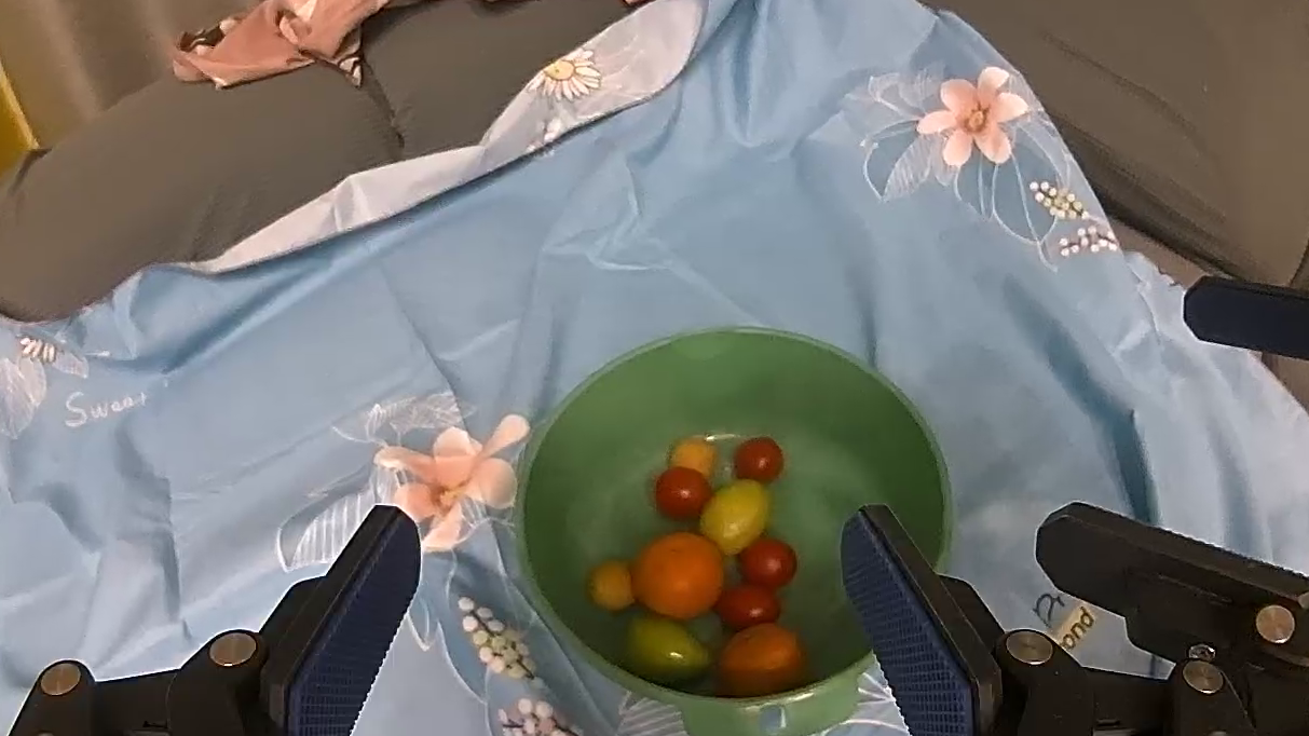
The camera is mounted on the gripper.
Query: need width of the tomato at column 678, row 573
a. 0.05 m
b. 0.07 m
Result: a.
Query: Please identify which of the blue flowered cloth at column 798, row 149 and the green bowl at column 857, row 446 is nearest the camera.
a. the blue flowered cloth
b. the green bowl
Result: b.
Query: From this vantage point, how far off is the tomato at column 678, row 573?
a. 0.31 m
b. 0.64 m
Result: a.
